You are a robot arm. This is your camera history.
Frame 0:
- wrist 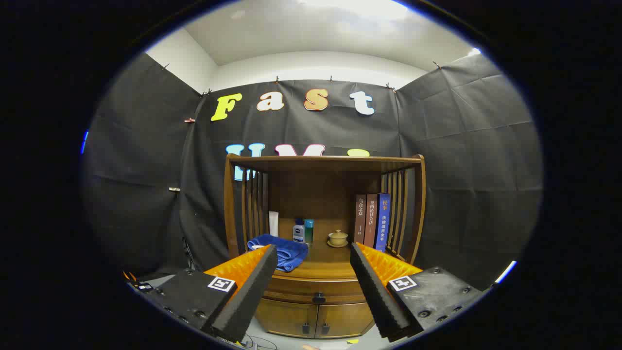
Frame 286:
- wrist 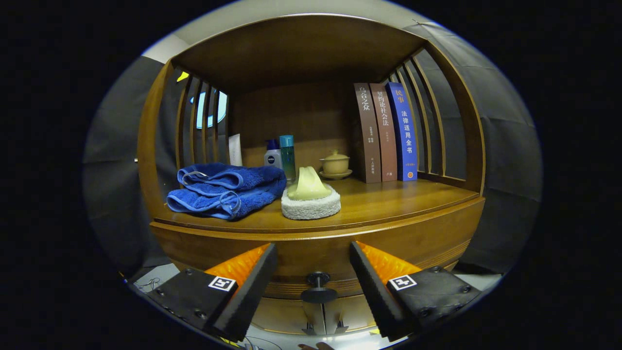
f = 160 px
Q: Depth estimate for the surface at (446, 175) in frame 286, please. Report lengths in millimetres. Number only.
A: 241
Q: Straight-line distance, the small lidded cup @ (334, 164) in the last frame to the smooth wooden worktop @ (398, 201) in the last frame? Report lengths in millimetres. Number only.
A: 222
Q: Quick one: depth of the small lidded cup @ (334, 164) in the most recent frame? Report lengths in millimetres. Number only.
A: 391
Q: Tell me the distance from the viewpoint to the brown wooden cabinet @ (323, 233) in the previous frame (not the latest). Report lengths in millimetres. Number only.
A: 722
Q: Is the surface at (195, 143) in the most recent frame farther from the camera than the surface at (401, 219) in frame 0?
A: Nope.
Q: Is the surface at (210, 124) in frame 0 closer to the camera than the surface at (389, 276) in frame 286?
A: Nope.
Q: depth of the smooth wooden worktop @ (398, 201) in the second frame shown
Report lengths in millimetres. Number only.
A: 194
